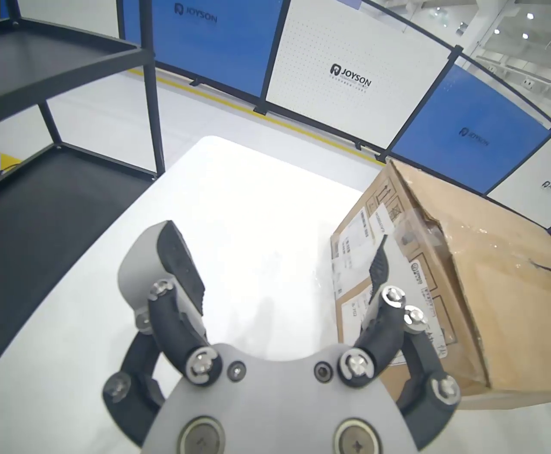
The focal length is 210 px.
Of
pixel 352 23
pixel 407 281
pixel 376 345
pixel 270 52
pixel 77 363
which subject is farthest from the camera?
pixel 270 52

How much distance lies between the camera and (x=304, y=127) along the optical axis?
89.92 inches

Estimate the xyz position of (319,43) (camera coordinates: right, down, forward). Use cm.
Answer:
(33.8, -163.3, 174.6)

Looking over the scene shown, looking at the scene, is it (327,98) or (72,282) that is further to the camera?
(327,98)

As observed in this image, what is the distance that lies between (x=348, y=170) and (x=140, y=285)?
2.16 m

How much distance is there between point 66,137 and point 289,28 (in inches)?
75.20

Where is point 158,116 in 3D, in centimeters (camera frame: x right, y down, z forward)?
(-31.6, -28.7, 51.4)

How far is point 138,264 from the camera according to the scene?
0.08m

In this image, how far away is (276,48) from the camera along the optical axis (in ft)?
6.07

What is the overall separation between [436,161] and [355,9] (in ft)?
5.69

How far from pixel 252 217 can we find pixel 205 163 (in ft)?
0.52

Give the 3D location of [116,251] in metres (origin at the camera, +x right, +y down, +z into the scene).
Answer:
(-0.198, 0.030, 0.241)

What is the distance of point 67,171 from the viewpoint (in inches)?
21.63

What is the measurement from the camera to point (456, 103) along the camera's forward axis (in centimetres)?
184.6

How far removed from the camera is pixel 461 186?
244.0 cm

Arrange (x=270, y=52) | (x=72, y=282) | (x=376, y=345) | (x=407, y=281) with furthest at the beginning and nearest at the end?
1. (x=270, y=52)
2. (x=72, y=282)
3. (x=407, y=281)
4. (x=376, y=345)

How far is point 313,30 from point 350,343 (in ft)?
7.72

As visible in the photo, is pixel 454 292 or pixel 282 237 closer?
pixel 454 292

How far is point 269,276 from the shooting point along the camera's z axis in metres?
0.28

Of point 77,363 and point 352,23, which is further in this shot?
point 352,23

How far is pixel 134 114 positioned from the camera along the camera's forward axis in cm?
150.5

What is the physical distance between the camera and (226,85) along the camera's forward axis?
84.25 inches

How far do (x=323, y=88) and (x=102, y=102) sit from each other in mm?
1905
